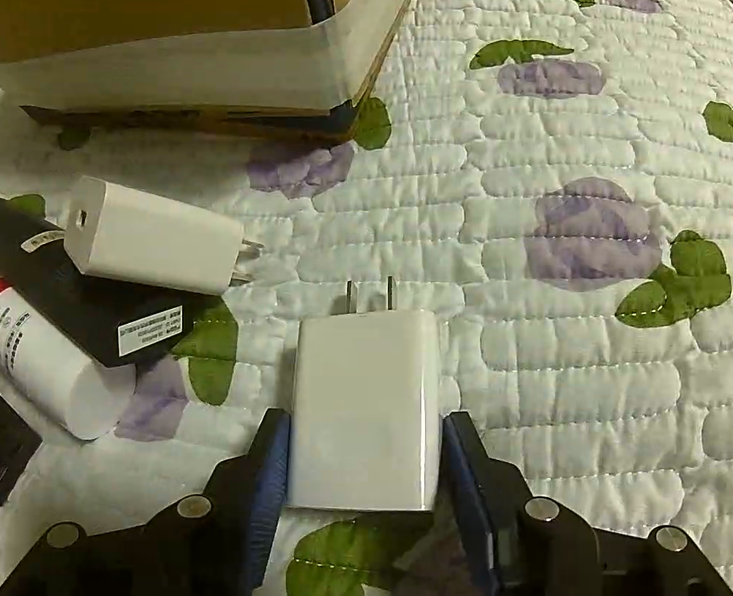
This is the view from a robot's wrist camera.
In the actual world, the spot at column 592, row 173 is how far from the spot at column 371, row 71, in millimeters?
approx. 97 millimeters
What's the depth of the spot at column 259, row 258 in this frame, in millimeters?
approx. 156 millimeters
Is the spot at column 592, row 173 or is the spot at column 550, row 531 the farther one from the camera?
the spot at column 592, row 173
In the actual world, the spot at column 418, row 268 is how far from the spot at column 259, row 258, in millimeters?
approx. 57 millimeters
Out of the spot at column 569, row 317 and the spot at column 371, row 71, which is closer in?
the spot at column 569, row 317
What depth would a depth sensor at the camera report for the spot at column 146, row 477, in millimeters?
approx. 123 millimeters
